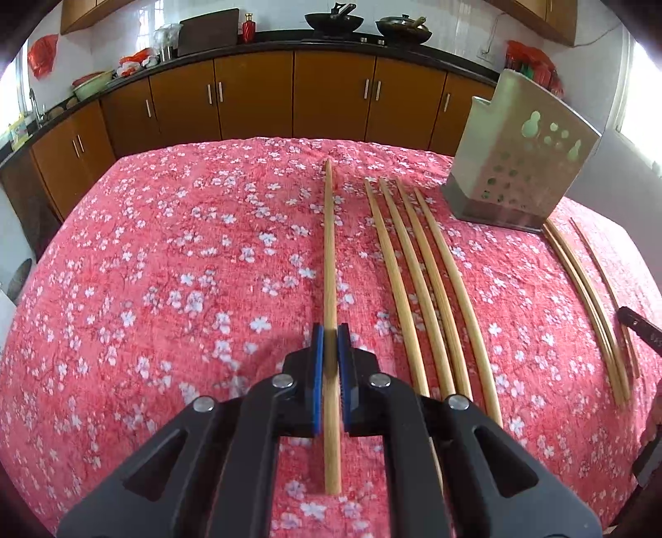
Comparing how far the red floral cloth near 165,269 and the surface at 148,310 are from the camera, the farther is the red floral cloth near 165,269.
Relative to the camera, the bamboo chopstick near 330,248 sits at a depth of 168mm.
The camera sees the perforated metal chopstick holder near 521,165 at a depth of 158mm.
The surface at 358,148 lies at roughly 279mm from the camera.
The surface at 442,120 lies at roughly 1121mm from the camera.
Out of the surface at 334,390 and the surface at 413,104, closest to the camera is the surface at 334,390.
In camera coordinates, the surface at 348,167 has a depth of 245mm.
